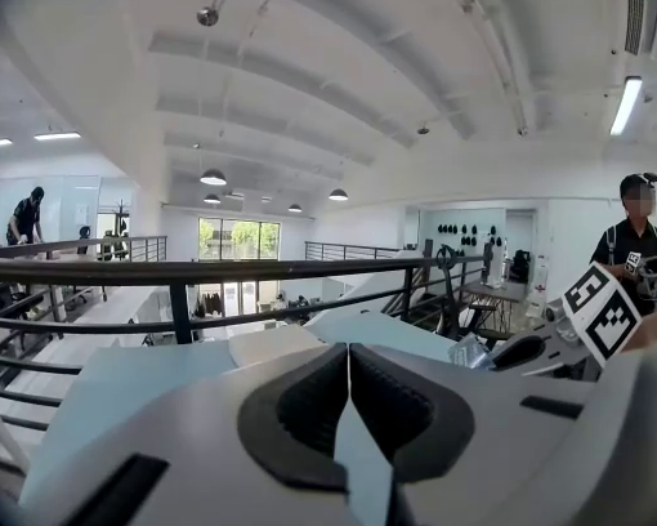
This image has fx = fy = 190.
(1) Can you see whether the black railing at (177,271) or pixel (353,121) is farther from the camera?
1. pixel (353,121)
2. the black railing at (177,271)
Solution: 1. pixel (353,121)
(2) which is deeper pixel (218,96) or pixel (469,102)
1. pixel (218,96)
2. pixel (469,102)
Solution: 1. pixel (218,96)
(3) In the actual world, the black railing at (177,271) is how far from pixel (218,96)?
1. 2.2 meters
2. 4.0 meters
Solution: 2. 4.0 meters
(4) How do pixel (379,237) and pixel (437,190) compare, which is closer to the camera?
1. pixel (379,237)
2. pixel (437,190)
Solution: 2. pixel (437,190)
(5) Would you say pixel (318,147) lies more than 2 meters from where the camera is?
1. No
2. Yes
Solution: 2. Yes
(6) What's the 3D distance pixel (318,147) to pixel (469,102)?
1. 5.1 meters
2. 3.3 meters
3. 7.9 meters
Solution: 2. 3.3 meters
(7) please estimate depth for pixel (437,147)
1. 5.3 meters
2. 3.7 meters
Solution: 2. 3.7 meters
